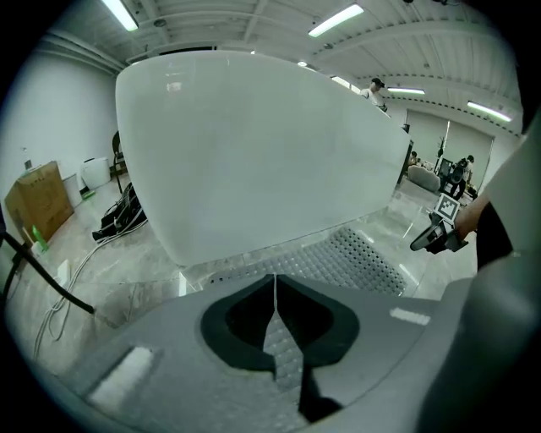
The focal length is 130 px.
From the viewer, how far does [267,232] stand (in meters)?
0.446

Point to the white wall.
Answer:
(60, 119)

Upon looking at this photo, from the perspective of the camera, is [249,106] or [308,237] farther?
[308,237]

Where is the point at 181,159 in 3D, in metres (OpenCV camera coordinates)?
(-0.205, -0.124, 0.241)

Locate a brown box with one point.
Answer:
(35,202)

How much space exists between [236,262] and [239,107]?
451 mm

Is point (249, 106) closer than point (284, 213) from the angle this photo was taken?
Yes

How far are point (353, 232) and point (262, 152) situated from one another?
53.5 cm

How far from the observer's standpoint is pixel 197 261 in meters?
0.388

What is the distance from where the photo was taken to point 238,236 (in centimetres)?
40.7

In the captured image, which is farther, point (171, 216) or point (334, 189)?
point (334, 189)

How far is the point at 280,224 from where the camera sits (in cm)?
45.1

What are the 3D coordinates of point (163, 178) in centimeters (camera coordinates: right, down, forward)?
(-25.5, -8.3, 24.2)

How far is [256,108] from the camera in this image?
0.804ft

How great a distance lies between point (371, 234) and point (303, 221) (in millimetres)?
404

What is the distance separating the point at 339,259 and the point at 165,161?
61.1 cm

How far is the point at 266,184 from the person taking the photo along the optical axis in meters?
0.357

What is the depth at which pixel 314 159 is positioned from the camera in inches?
14.65

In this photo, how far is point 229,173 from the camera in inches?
11.89
